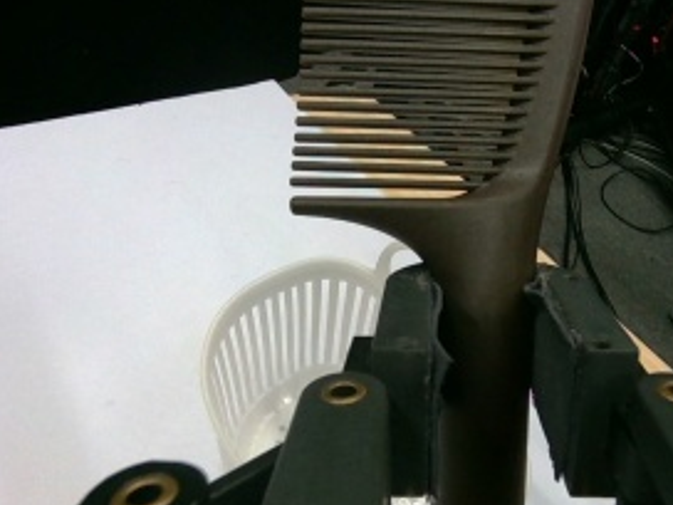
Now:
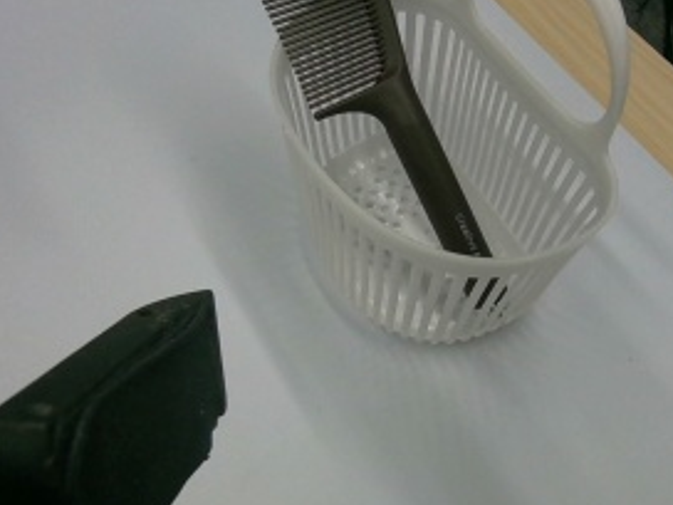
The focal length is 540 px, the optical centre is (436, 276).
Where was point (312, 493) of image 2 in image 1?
out of view
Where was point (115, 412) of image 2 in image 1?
on the gripper
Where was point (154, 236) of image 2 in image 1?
[56, 497]
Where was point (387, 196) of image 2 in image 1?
hidden
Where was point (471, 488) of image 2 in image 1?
out of view
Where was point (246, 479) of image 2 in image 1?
out of view
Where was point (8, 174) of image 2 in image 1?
out of view
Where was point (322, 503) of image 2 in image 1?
out of view
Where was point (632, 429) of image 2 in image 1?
out of view
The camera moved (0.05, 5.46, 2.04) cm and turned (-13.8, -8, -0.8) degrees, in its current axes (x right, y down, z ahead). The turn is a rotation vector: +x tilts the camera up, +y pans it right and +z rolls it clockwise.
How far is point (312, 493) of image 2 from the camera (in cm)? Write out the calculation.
Same point in image 1: out of view, so can't triangulate
Estimated depth ≈ 21.6 cm
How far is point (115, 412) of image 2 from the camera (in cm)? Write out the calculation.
Same point in image 1: it moves with the camera, so can't triangulate
Estimated depth ≈ 5.9 cm
